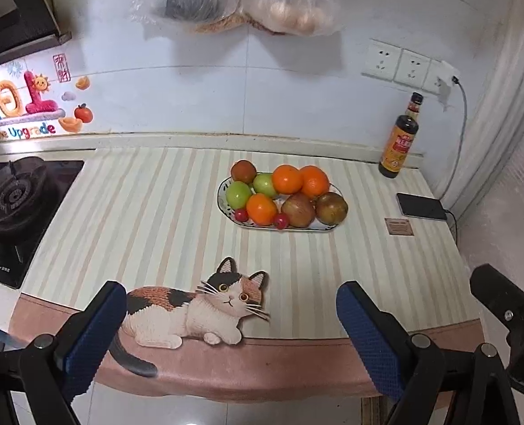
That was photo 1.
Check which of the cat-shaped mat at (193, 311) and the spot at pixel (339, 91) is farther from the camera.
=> the spot at pixel (339, 91)
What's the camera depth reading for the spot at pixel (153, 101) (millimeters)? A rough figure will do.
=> approximately 608 millimetres
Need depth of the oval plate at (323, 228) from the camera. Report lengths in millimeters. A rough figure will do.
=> approximately 561 millimetres
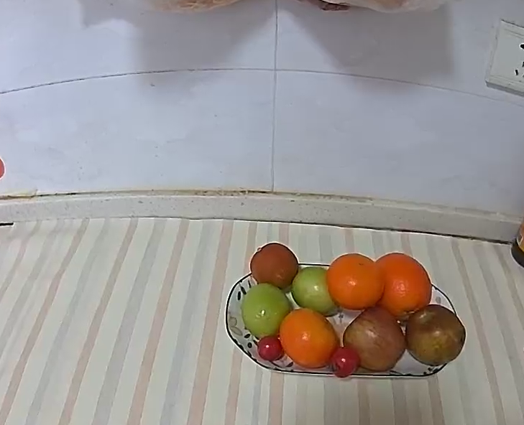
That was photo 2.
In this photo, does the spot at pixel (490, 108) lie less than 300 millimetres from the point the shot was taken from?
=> no
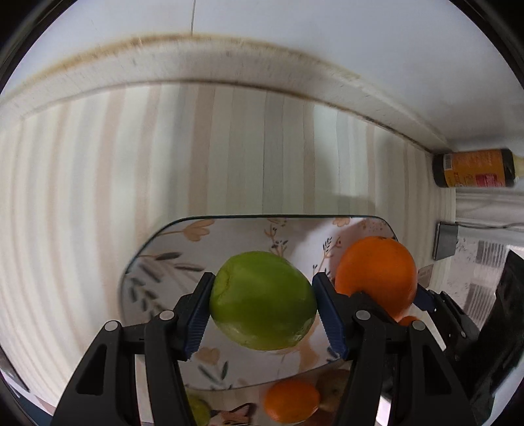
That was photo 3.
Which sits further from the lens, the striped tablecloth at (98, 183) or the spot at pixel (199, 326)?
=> the striped tablecloth at (98, 183)
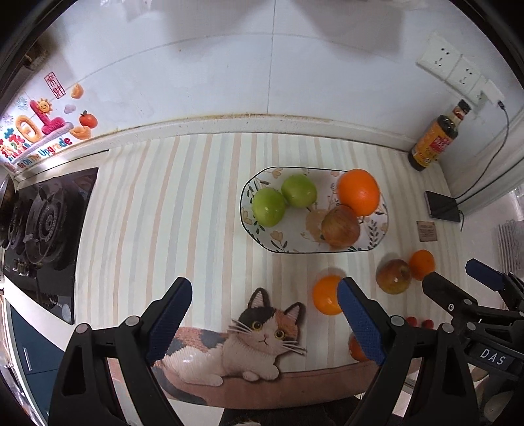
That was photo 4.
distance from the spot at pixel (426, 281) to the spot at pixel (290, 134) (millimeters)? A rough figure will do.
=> approximately 401 millimetres
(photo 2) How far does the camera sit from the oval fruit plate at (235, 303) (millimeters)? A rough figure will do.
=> approximately 505 millimetres
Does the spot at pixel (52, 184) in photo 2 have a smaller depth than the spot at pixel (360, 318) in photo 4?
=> no
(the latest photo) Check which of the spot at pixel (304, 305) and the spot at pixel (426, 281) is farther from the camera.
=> the spot at pixel (304, 305)
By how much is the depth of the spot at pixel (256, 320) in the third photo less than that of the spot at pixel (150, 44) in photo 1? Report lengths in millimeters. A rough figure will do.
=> 406 millimetres
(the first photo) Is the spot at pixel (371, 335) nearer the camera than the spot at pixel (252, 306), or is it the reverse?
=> the spot at pixel (371, 335)
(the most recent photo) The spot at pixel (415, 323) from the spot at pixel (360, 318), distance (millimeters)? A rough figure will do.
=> approximately 367 millimetres
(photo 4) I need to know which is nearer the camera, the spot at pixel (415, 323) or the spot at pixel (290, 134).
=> the spot at pixel (415, 323)
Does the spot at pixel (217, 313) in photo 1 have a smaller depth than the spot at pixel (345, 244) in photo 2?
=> yes
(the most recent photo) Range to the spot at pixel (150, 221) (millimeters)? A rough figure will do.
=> approximately 347 millimetres
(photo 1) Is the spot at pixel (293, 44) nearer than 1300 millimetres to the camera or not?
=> yes
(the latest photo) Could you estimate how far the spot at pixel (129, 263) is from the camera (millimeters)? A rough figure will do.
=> approximately 318 millimetres
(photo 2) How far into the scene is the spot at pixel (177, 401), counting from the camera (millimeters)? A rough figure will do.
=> approximately 427 millimetres
